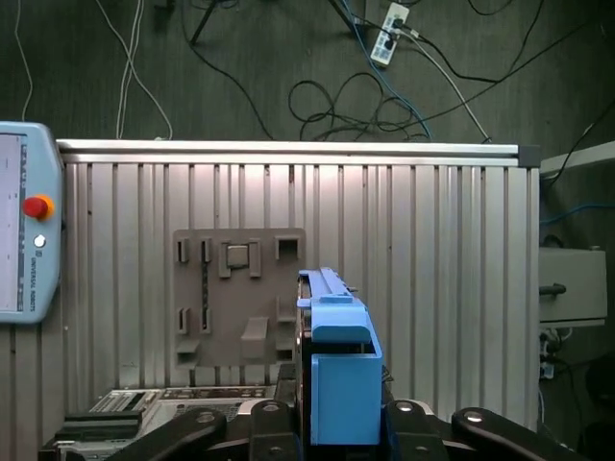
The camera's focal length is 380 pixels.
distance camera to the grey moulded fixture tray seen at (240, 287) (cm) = 60.5
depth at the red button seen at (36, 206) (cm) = 53.7
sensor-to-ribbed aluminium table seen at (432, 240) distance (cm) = 63.1
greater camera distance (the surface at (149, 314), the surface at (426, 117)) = surface at (426, 117)
